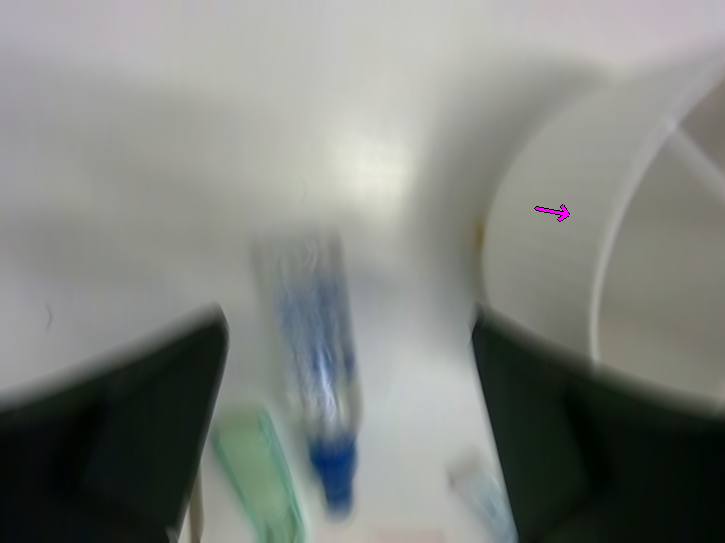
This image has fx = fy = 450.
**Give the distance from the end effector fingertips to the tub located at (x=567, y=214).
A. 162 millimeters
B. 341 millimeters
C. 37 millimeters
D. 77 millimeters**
D.

